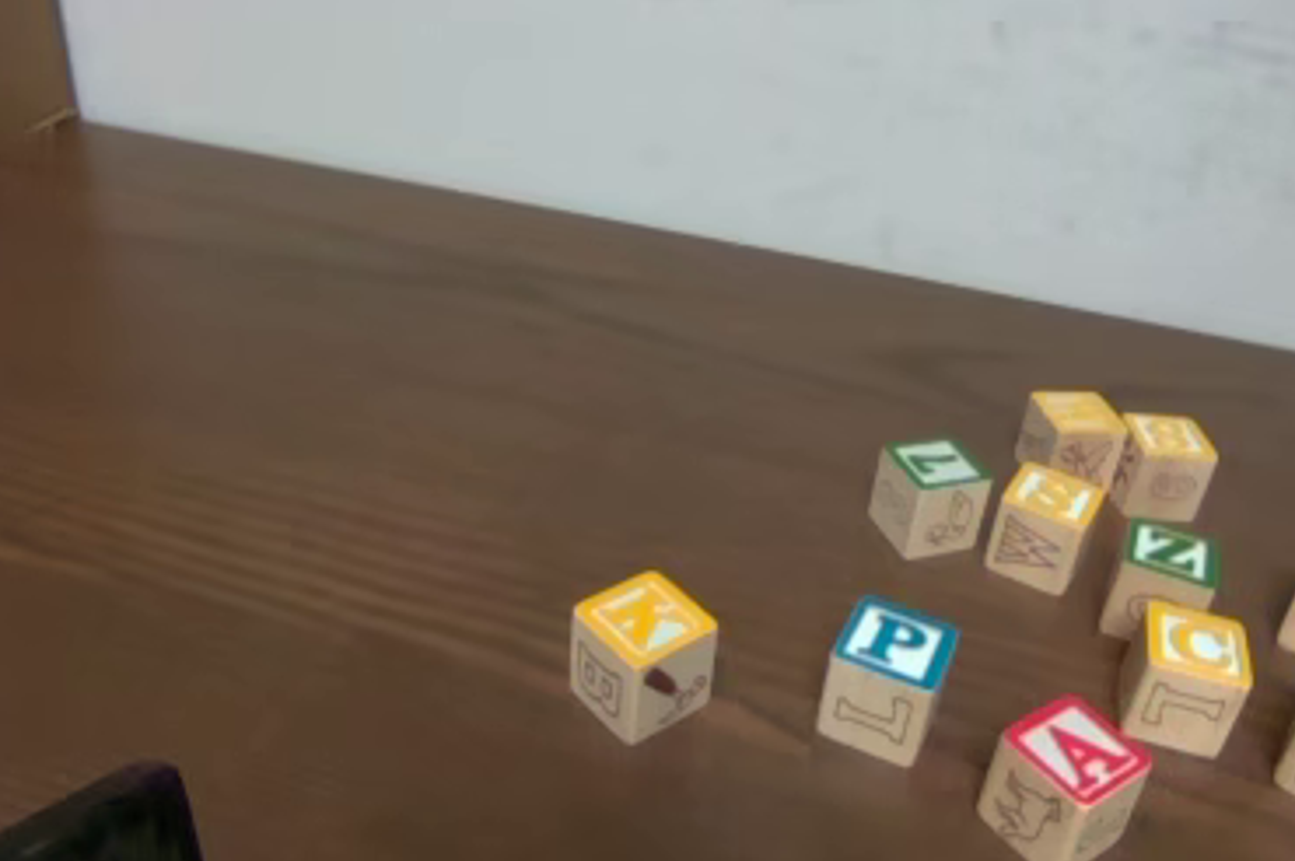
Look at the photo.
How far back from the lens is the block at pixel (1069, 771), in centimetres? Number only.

28.7

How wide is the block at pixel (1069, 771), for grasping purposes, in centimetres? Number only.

3.9

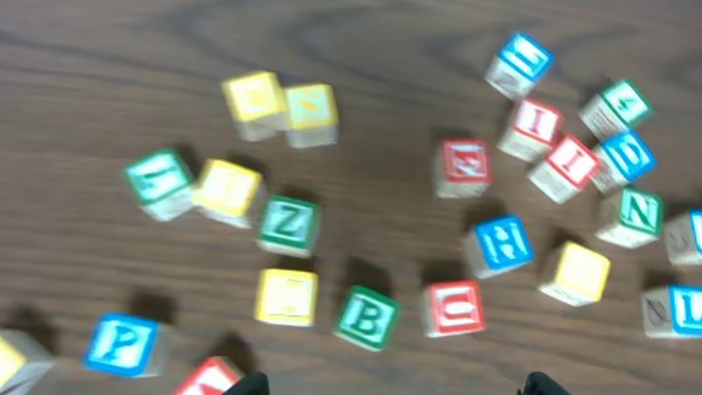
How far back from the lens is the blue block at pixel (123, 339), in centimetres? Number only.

25.7

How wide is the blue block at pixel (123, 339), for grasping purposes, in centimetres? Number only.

3.4

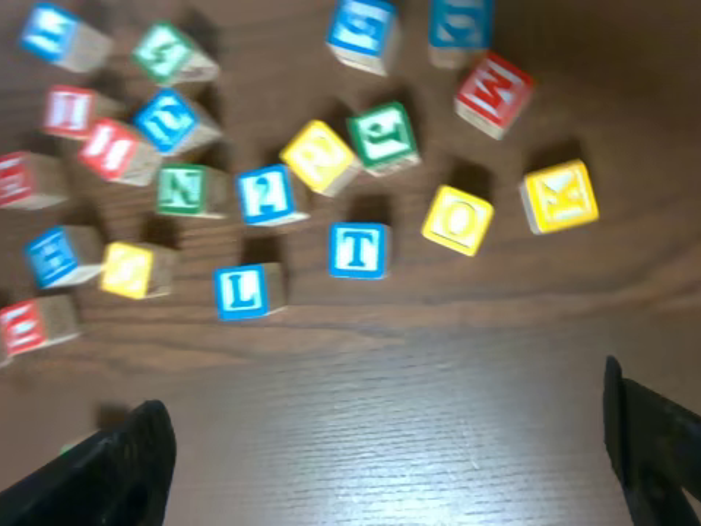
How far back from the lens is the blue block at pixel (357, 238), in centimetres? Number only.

26.4

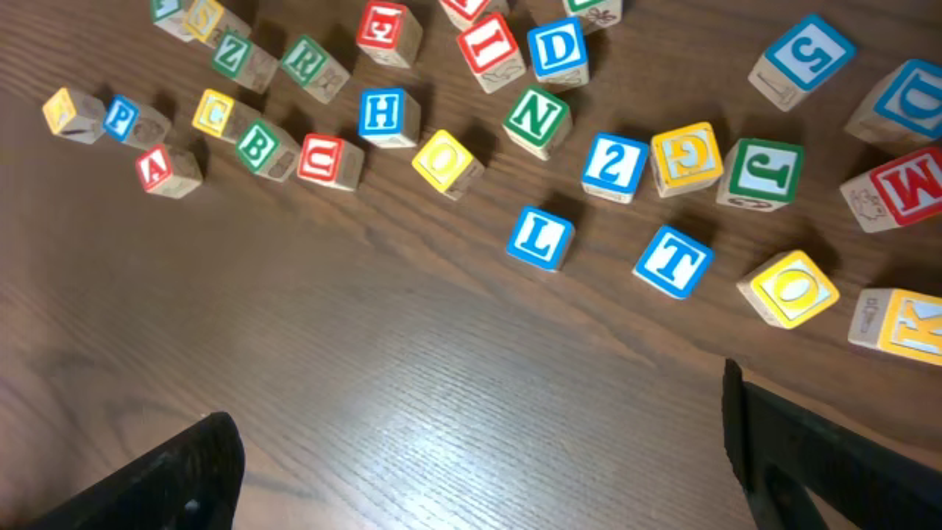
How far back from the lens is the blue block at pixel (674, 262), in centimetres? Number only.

25.3

